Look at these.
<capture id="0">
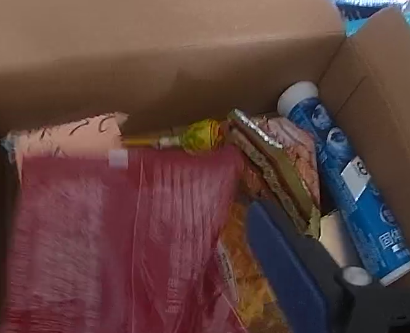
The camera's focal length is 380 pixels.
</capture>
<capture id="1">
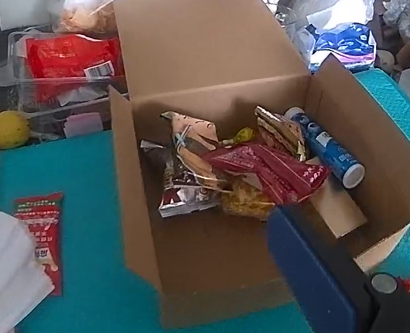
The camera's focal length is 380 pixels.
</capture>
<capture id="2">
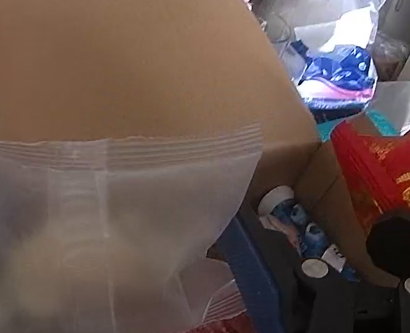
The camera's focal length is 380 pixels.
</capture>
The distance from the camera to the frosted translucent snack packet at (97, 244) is 0.095 metres.
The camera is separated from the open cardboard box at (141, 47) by 0.267 metres.
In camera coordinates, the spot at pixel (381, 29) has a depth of 1.785 metres.
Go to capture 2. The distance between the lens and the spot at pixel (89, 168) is 0.094 metres.
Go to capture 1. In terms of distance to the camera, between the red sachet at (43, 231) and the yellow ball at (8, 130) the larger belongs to the yellow ball.
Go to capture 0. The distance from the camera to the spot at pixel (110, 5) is 0.188 metres.
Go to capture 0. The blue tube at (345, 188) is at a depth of 0.216 metres.
